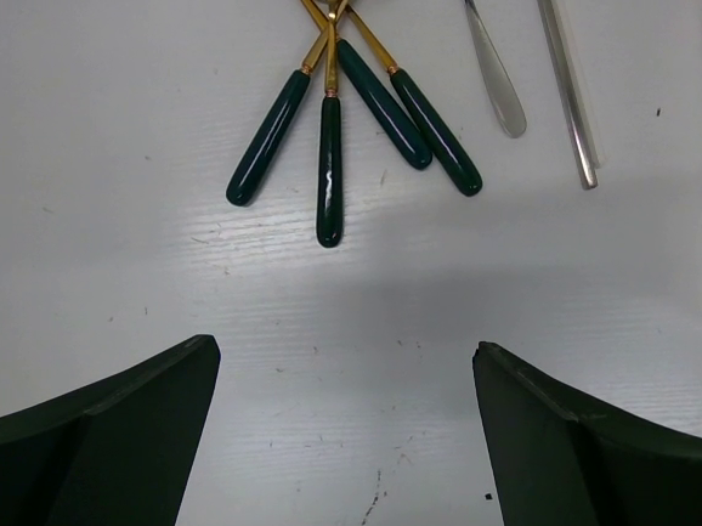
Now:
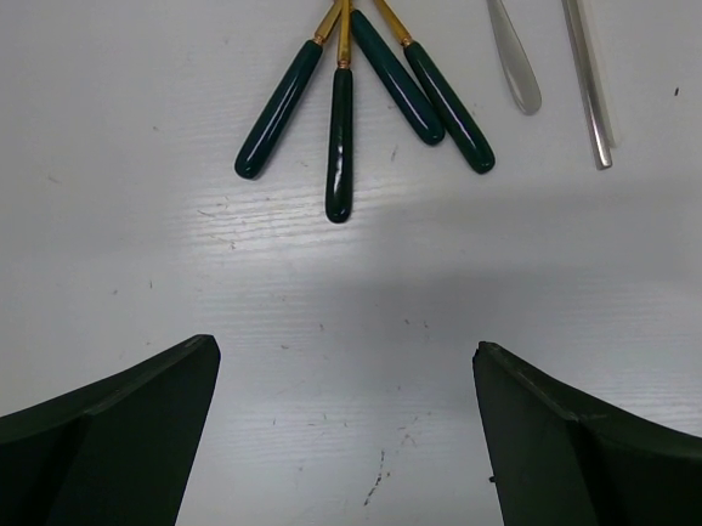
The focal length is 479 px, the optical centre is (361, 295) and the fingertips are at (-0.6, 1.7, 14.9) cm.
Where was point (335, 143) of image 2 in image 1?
[325, 169]
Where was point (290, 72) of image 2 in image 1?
[279, 101]
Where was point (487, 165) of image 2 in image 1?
[475, 188]
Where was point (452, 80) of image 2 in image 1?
[438, 106]
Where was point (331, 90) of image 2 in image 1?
[319, 117]
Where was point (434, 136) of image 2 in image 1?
[422, 161]
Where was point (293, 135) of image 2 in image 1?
[283, 162]
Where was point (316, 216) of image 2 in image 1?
[307, 241]
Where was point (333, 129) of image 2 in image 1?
[322, 155]
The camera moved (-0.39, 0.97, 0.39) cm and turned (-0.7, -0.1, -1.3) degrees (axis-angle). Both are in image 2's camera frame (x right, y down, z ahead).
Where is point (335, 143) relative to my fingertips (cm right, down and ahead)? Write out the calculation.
Match in image 1: (325, 169)
Lens distortion: small
Corrected for the turn = (325, 169) rotated by (0.7, 0.1, 1.3) degrees = (329, 162)
Parallax in y = 162 - 143 = 19 px
Pixels from centre = 162 - 295 = -133 px
Depth = (focal length * move down - pixels from centre * move ahead) / parallax = (479 * 0.97 - (-133) * 0.39) / 19 = (464.63 - (-51.87)) / 19 = 516.5 / 19 = 27.2 cm
Right of the camera = (x - centre x) * depth / focal length = (335 - 361) * 27.2 / 479 = -1.5 cm
Down from the camera = (y - centre y) * depth / focal length = (143 - 295) * 27.2 / 479 = -8.6 cm
Offset = (right, down, depth) - fingertips = (-1.5, -8.6, 27.2) - (-0.6, 1.7, 14.9) = (-0.9, -10.3, 12.3) cm
Between the fingers? no
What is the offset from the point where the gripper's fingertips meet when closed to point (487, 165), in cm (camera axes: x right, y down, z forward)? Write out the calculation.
Match in image 1: (475, 188)
Lens distortion: small
Corrected for the turn = (475, 188) rotated by (0.7, 0.1, 1.3) degrees = (479, 184)
Parallax in y = 184 - 165 = 19 px
Pixels from centre = 184 - 295 = -111 px
Depth = (focal length * move down - pixels from centre * move ahead) / parallax = (479 * 0.97 - (-111) * 0.39) / 19 = (464.63 - (-43.29)) / 19 = 507.92 / 19 = 26.7 cm
Right of the camera = (x - centre x) * depth / focal length = (487 - 361) * 26.7 / 479 = 7.0 cm
Down from the camera = (y - centre y) * depth / focal length = (165 - 295) * 26.7 / 479 = -7.2 cm
Offset = (right, down, depth) - fingertips = (7.0, -7.2, 26.7) - (-0.6, 1.7, 14.9) = (7.6, -8.9, 11.8) cm
Between the fingers? no
